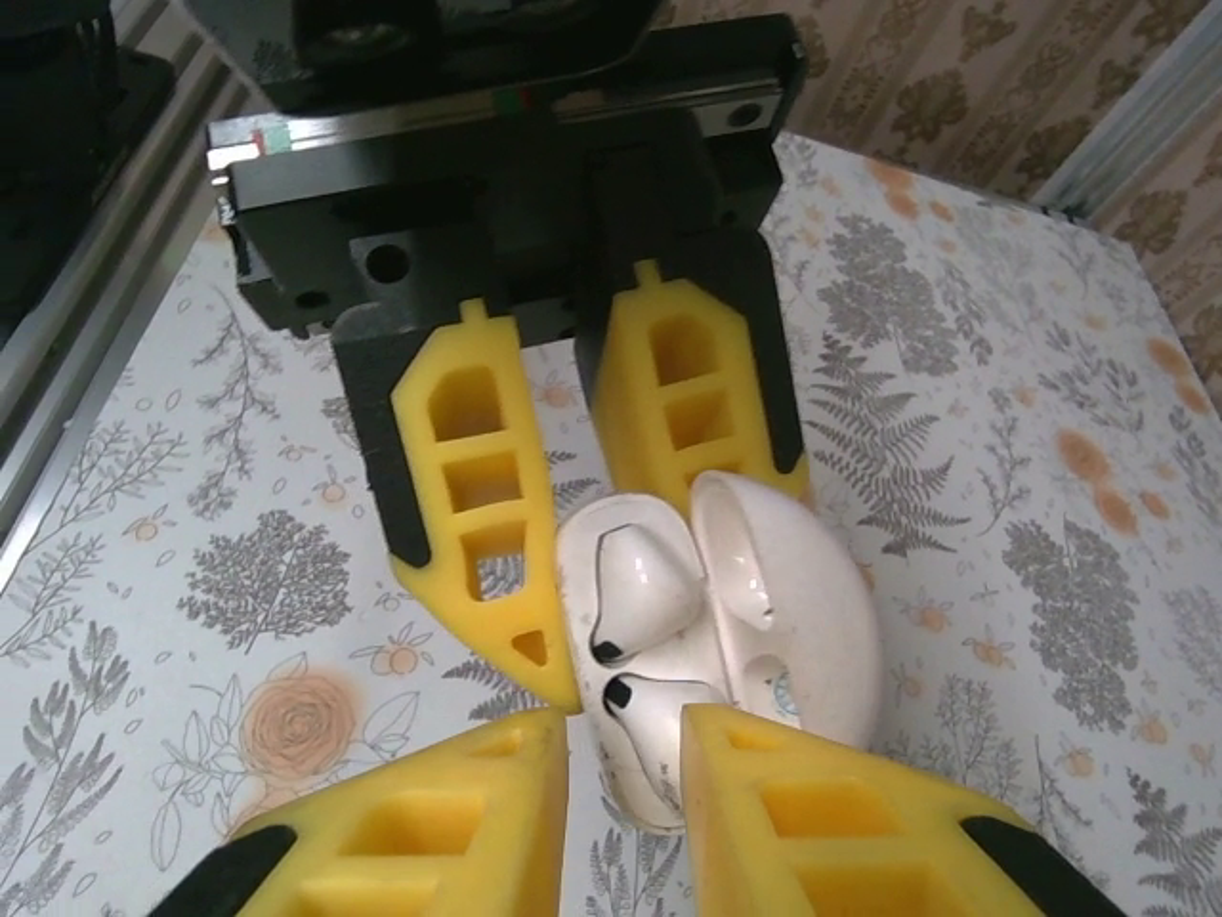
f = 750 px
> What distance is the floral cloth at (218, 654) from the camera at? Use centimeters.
Roughly 28 cm.
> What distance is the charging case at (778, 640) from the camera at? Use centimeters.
Roughly 9 cm.
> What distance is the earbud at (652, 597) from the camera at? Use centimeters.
Roughly 10 cm.
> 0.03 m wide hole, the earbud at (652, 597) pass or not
Yes.
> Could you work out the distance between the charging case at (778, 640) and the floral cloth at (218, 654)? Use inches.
Roughly 10 in.
